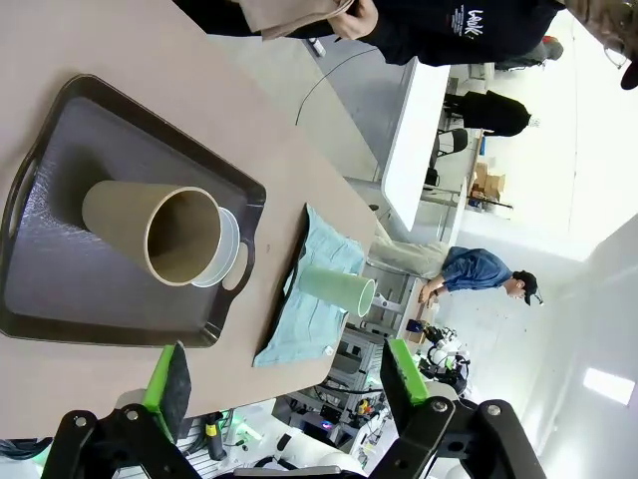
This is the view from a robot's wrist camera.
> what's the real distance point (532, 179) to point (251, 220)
15.6 ft
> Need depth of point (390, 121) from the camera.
11.2 ft
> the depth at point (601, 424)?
7.9 ft
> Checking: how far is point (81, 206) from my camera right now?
1.2 ft
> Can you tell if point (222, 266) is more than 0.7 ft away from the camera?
yes
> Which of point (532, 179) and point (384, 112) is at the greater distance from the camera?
point (532, 179)
